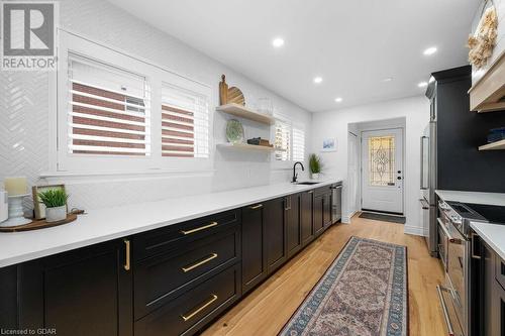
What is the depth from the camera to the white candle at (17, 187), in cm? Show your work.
Edge pixels: (4, 187), (28, 187)
Physical size across the line of sight ≈ 12.8 cm
Size in pixels = 28 − 4 = 24 px
Focal length ≈ 210 px
Distance from the camera = focal length × physical size / size in pixels = 210 × 12.8 / 24 = 112.0 cm
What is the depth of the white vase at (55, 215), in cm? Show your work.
Edge pixels: (45, 213), (67, 213)
Physical size across the line of sight ≈ 12.1 cm
Size in pixels = 67 − 45 = 22 px
Distance from the camera = focal length × physical size / size in pixels = 210 × 12.1 / 22 = 115.5 cm
